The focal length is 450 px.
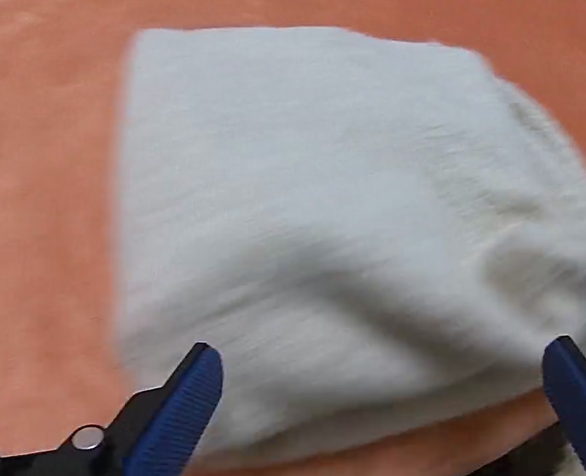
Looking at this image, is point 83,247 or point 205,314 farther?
point 83,247

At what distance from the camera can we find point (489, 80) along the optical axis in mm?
237

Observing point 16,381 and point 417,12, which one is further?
point 417,12

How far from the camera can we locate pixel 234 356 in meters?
0.14

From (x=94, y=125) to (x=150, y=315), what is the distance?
0.591 feet

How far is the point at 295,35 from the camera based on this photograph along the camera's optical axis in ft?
0.81

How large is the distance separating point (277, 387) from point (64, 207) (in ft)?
0.56

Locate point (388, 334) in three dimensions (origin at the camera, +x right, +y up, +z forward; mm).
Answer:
(32, -33, 148)

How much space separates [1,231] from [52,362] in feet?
0.28

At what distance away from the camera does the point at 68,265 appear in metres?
0.22

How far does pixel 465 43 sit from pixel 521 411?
0.34 m

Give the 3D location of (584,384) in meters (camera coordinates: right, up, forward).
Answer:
(0.064, -0.035, 0.081)

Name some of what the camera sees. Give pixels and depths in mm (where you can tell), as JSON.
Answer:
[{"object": "light grey folded garment", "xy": [345, 197]}, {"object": "orange blanket", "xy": [18, 52], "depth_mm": 302}]

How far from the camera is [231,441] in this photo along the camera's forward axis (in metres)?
0.14

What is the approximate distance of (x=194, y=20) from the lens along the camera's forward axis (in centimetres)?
34.0

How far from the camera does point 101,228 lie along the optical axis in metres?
0.23

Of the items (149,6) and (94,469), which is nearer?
(94,469)

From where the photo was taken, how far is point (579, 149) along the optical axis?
322mm
